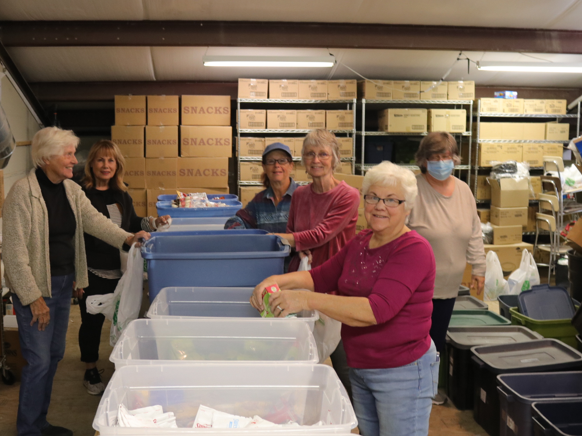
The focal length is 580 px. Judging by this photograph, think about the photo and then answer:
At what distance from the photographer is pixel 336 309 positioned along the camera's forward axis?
5.22ft

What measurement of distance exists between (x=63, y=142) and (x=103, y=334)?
237cm

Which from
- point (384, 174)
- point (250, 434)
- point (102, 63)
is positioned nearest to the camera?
point (250, 434)

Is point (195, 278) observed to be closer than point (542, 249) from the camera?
Yes

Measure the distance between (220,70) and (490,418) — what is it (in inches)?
188

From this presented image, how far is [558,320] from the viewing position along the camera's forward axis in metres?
3.44

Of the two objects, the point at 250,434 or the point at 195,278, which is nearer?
the point at 250,434

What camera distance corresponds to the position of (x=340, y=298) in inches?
63.0

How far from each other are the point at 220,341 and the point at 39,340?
3.88 feet

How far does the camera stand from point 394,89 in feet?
21.4

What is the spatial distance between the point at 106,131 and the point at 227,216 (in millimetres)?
4128

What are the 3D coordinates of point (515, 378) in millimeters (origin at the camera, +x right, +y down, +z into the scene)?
(1015, 725, 2655)

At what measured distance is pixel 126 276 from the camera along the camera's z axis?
2080mm

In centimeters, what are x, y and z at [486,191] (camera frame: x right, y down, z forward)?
(229, -32, 691)

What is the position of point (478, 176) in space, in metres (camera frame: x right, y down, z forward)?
(2.21, -0.49, 6.94)

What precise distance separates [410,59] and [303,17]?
5.42 feet

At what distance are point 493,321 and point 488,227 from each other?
10.3 ft

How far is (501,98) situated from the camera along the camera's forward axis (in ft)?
22.3

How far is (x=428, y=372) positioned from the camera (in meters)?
1.74

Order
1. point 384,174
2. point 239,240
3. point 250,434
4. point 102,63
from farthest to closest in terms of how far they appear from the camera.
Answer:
point 102,63
point 239,240
point 384,174
point 250,434

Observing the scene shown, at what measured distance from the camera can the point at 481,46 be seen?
5554 millimetres

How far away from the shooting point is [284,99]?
21.0 feet

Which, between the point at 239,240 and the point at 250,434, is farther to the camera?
the point at 239,240
